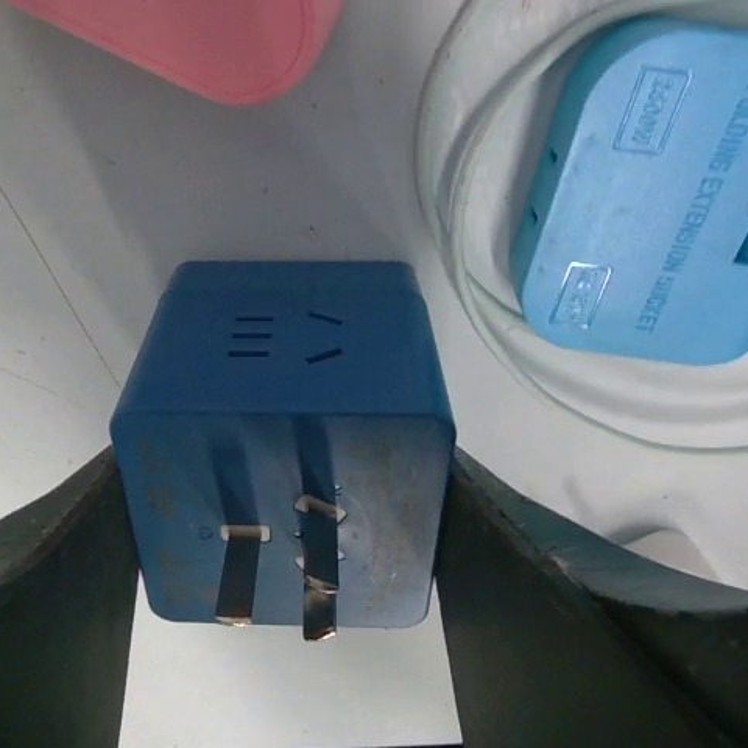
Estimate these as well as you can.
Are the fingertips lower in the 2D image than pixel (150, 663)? No
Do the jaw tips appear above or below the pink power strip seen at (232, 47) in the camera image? Below
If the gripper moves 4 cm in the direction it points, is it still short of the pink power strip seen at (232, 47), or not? No
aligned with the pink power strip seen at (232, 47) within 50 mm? No
